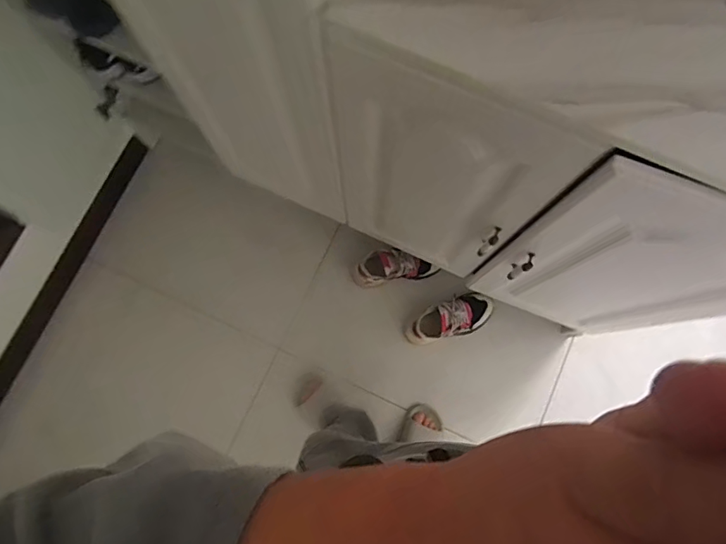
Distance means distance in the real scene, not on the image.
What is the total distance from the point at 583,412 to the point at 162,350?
132.1 centimetres

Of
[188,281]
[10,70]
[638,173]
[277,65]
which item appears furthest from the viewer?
[188,281]

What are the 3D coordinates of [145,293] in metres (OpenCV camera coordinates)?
(-0.705, 0.071, 1.575)

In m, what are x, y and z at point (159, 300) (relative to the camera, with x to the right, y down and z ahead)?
(-0.670, 0.095, 1.600)

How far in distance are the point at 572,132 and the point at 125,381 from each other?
4.898ft

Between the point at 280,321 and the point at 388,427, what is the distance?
62.2 cm

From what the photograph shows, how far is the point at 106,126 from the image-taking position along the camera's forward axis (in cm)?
144.1

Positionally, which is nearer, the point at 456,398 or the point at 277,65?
the point at 277,65

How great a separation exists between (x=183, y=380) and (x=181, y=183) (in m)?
0.657

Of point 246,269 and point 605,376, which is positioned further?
point 246,269

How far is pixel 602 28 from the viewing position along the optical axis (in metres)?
0.543

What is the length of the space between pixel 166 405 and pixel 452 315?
3.189ft

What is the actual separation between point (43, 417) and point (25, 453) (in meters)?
0.104

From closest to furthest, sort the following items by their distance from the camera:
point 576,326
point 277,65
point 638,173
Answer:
1. point 638,173
2. point 277,65
3. point 576,326

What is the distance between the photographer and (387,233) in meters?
1.186

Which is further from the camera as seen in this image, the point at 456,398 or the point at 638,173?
the point at 456,398

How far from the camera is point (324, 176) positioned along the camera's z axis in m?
1.015

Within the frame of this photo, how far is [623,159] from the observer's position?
1.725ft

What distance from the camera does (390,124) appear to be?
704 mm

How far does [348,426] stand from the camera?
4.131 feet

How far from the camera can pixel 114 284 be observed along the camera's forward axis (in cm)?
152.8

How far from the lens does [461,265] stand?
120.8 centimetres

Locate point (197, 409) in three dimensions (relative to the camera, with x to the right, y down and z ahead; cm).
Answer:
(-56.1, 46.7, 164.8)
